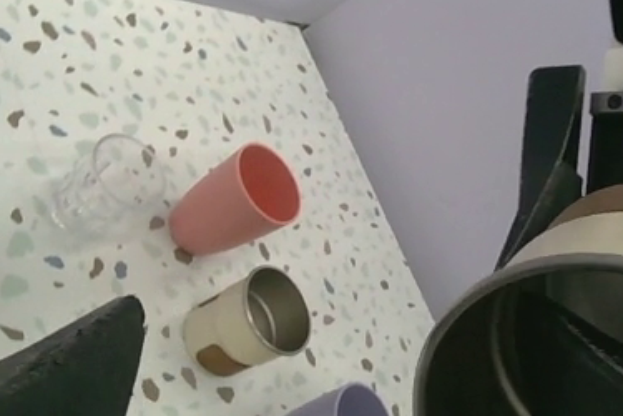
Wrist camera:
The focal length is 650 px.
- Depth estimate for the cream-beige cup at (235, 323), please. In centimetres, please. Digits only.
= 50.9
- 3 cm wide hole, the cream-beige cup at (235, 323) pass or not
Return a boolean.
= false
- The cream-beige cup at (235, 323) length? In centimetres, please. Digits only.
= 10.6
